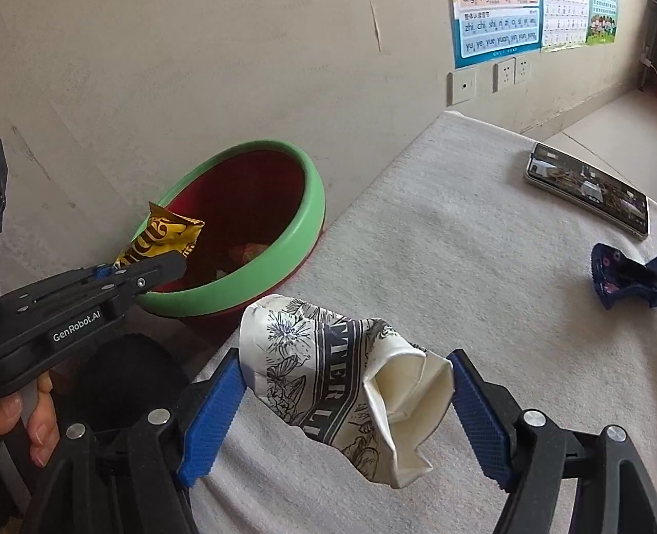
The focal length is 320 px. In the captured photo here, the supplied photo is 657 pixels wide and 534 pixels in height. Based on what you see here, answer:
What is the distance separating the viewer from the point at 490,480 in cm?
15.2

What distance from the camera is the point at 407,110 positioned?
60.2 cm

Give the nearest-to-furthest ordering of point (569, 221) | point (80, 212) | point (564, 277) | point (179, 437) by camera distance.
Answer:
point (179, 437)
point (564, 277)
point (569, 221)
point (80, 212)

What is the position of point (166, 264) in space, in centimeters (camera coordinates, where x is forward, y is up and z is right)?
(16.8, 0.2, -9.6)

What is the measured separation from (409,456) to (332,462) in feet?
0.410

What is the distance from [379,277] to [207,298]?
14.4 centimetres

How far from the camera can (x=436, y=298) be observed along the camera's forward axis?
0.237 metres

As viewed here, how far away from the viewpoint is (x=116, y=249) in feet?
1.615

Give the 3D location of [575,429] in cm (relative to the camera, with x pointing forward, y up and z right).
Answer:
(14.9, -11.5, 17.3)

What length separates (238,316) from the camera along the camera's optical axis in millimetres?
272

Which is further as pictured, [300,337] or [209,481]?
[209,481]

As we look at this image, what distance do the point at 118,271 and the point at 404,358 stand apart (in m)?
0.144

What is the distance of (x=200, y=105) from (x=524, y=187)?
45.6cm

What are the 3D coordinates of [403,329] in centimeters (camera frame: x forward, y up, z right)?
(23.0, -4.7, 5.7)

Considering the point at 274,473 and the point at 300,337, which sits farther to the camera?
the point at 274,473

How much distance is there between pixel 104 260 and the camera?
48.9 centimetres

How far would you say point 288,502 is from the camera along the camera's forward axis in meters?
0.175

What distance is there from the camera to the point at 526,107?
2.504 ft

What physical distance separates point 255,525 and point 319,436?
0.155 metres

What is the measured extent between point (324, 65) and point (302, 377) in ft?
1.704

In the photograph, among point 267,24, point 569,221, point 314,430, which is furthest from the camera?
point 267,24

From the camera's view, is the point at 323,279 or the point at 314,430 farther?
the point at 323,279

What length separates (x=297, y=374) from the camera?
0.106m
